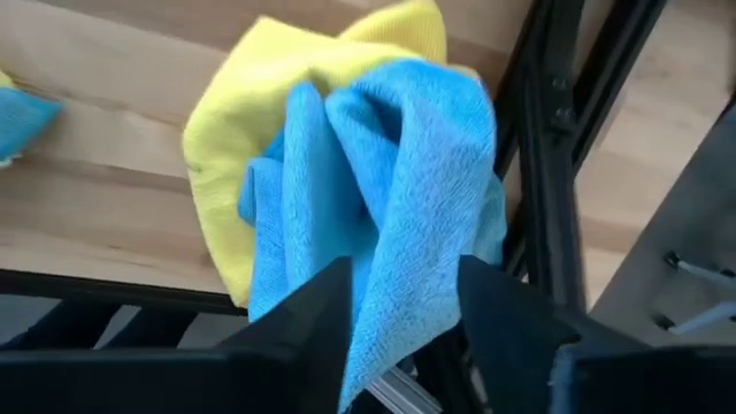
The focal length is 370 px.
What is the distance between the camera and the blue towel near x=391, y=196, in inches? That's 5.8 inches.
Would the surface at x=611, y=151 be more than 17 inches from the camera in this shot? No.
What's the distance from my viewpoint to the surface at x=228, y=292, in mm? Roughly 303 millimeters from the viewpoint.
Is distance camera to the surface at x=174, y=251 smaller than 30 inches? Yes.
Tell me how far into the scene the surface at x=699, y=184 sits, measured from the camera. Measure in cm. 118.6 centimeters.
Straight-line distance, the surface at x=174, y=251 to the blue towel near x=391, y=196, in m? ~0.208 meters
